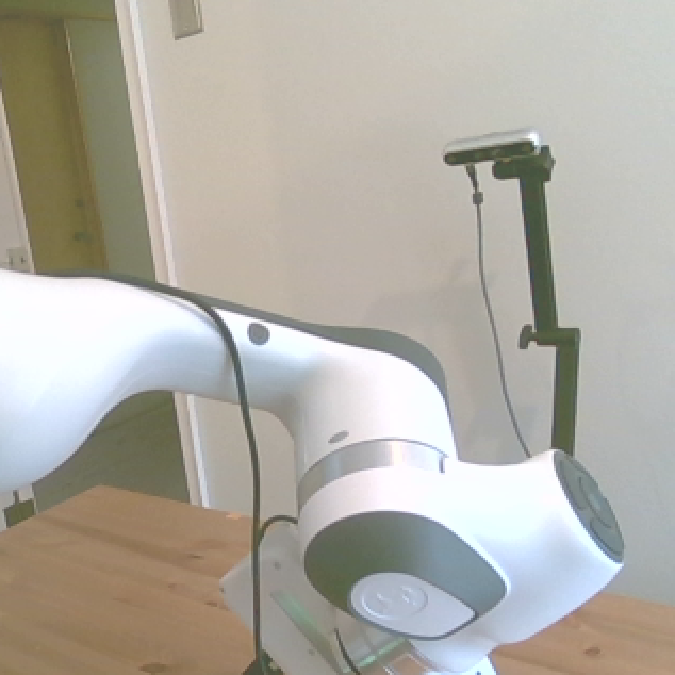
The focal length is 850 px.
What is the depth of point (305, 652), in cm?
58.0
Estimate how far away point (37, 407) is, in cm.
36.2
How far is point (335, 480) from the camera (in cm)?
44.4
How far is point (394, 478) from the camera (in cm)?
43.1
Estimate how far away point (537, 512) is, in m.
0.44
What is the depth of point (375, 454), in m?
0.44
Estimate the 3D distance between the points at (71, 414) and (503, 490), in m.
0.23
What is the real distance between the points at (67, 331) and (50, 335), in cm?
1.0
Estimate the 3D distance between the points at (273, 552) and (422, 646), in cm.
11.8
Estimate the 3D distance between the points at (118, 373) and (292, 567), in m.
0.22
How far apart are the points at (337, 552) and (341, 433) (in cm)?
6.9
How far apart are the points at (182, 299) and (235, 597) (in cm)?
23.7
